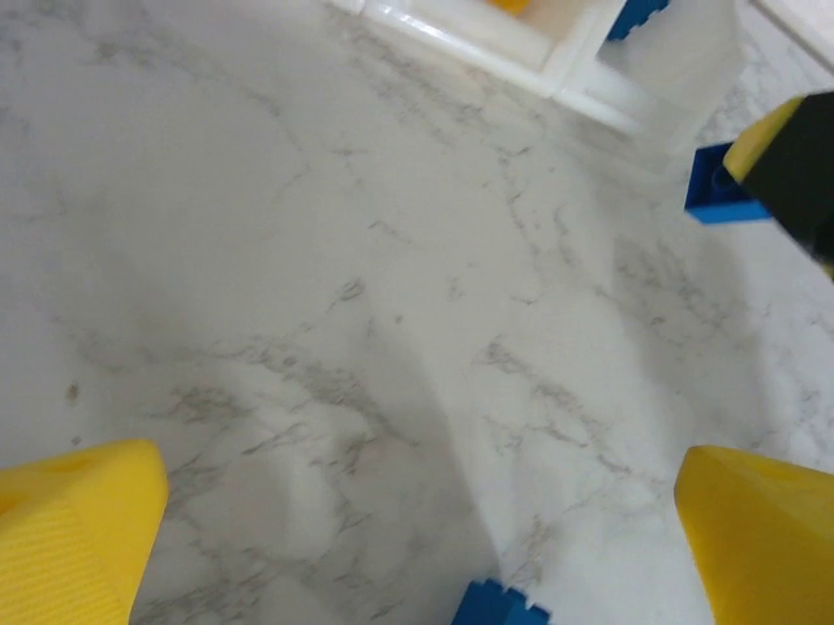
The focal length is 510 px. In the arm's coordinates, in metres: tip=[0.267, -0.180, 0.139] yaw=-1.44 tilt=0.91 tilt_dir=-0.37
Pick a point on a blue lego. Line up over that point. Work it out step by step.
Blue lego: pixel (717, 201)
Where the gripper would land: (251, 451)
Offset right in the picture ≈ 0.163 m
Offset up in the picture ≈ 0.106 m
Picture right, in the arm's axes = (cos(yaw), sin(yaw)) = (cos(-1.44), sin(-1.44)) = (0.130, -0.991)
Picture up, in the arm's axes = (-sin(yaw), cos(yaw)) = (0.991, 0.130)
Move = offset right * picture right + offset up * picture up = 0.163 * (0.130, -0.991) + 0.106 * (0.991, 0.130) = (0.126, -0.148) m
Target = tip + move = (0.267, -0.180) + (0.126, -0.148) = (0.393, -0.328) m
Length of the move = sqrt(0.126^2 + (-0.148)^2) = 0.194 m
Lined up before moving (within 0.02 m)? 0.194 >= 0.02, so no
